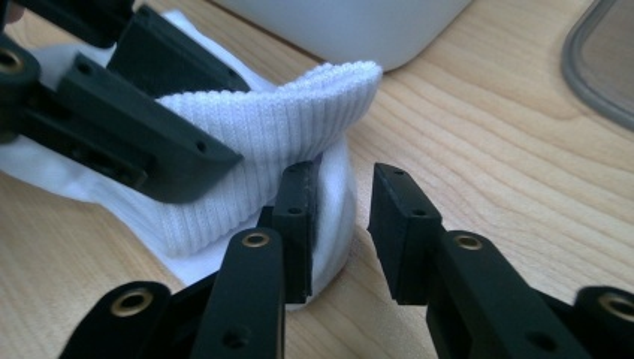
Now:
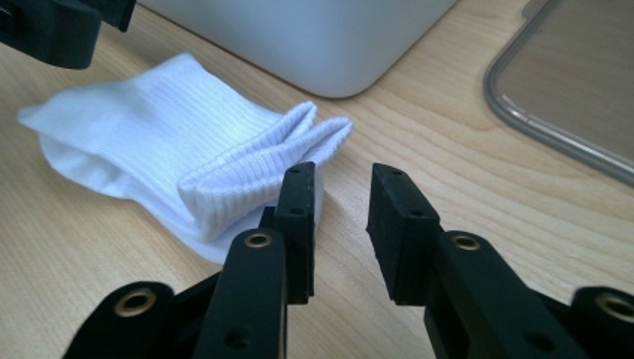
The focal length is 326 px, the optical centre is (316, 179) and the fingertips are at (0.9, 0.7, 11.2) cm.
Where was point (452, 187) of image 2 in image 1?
[528, 196]
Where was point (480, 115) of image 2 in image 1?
[559, 100]
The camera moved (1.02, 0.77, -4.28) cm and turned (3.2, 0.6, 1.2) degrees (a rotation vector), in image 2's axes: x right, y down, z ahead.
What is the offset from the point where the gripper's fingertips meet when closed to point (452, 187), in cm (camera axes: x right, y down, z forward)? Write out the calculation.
Same point in image 1: (528, 196)
Lens distortion: small
Corrected for the turn = (528, 196) rotated by (-3.2, -0.6, -1.2) degrees = (525, 210)
Parallax in x = 525 - 452 = 73 px
Pixels from centre = 525 - 316 = 209 px
Depth = (focal length * move right - pixels from centre * move ahead) / parallax = (326 * 1.02 - 209 * (-4.28)) / 73 = (332.52 - (-894.52)) / 73 = 1227.04 / 73 = 16.8 cm
Right of the camera = (x - centre x) * depth / focal length = (452 - 316) * 16.8 / 326 = 7.0 cm
Down from the camera = (y - centre y) * depth / focal length = (187 - 179) * 16.8 / 326 = 0.4 cm
Offset = (right, down, depth) - fingertips = (7.0, 0.4, 16.8) - (0.9, 0.7, 11.2) = (6.1, -0.3, 5.6) cm
Between the fingers? no
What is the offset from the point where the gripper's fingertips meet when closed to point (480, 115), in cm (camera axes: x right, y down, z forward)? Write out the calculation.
Same point in image 1: (559, 100)
Lens distortion: small
Corrected for the turn = (559, 100) rotated by (-3.2, -0.6, -1.2) degrees = (549, 115)
Parallax in x = 549 - 480 = 69 px
Pixels from centre = 549 - 316 = 233 px
Depth = (focal length * move right - pixels from centre * move ahead) / parallax = (326 * 1.02 - 233 * (-4.28)) / 69 = (332.52 - (-997.24)) / 69 = 1329.76 / 69 = 19.3 cm
Right of the camera = (x - centre x) * depth / focal length = (480 - 316) * 19.3 / 326 = 9.7 cm
Down from the camera = (y - centre y) * depth / focal length = (115 - 179) * 19.3 / 326 = -3.8 cm
Offset = (right, down, depth) - fingertips = (9.7, -3.8, 19.3) - (0.9, 0.7, 11.2) = (8.8, -4.5, 8.1) cm
Between the fingers? no
